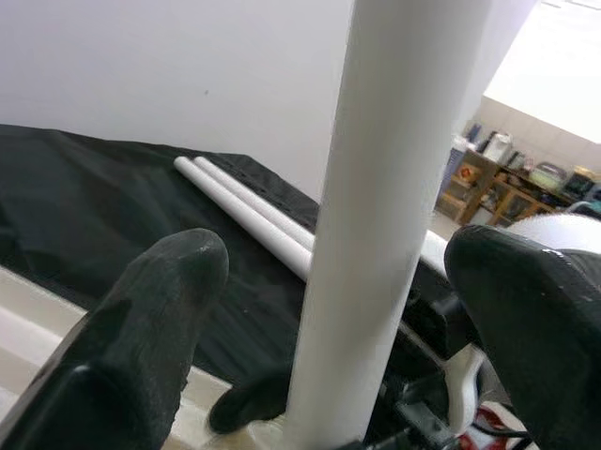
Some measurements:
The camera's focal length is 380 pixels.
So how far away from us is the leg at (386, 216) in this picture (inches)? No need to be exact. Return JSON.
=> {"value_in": 4}
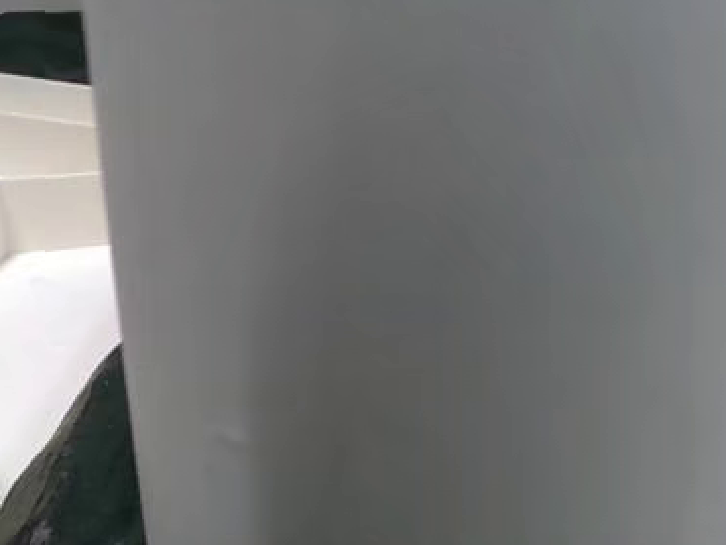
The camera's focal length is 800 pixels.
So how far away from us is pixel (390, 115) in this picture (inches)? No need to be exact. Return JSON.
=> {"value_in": 2}
